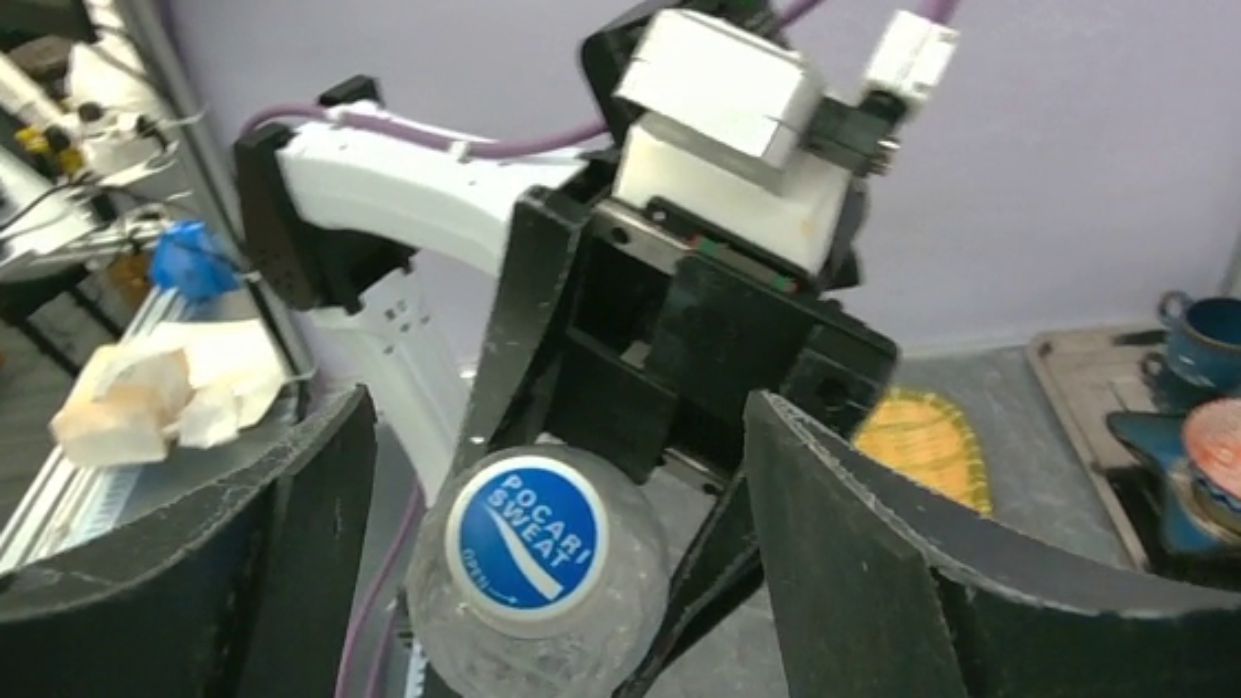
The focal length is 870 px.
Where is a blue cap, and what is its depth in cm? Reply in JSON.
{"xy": [528, 535], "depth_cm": 14.9}
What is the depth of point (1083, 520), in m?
0.712
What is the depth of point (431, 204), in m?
0.416
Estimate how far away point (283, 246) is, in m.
0.494
